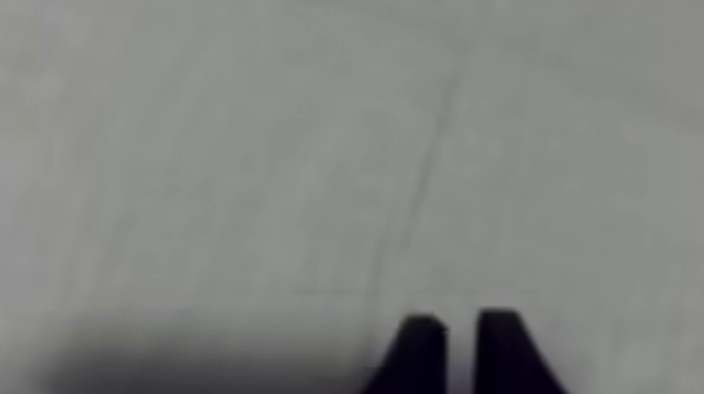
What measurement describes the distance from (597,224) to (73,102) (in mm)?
182

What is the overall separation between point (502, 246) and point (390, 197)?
0.04 metres

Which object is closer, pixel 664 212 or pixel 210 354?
pixel 210 354

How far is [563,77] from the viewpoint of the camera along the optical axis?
30.3 cm

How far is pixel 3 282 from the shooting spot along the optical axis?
0.865 feet

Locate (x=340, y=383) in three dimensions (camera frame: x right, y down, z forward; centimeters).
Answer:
(-0.4, 5.7, 26.6)

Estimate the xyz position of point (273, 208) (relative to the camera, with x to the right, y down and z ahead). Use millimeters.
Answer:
(-25, 4, 279)

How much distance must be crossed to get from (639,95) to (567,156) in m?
0.04

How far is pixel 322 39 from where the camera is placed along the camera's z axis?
0.978 feet

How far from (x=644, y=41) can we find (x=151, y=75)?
0.18 m

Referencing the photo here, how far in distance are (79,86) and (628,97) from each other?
0.633 feet

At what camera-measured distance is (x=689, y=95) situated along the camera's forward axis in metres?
0.31

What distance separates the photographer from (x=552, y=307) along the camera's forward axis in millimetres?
280

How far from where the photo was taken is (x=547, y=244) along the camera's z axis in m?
0.28

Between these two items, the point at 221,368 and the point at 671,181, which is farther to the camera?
the point at 671,181

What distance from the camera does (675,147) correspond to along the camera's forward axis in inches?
11.80

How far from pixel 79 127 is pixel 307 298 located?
9.4 cm

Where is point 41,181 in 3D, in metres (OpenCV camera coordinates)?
(-0.102, -0.004, 0.274)

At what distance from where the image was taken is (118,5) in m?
0.29

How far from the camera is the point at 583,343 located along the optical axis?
0.910ft

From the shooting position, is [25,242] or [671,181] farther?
[671,181]
